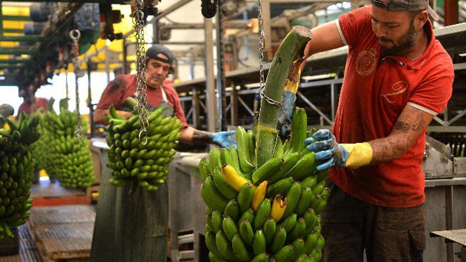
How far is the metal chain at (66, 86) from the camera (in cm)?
736.5
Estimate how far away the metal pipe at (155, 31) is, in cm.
877.3
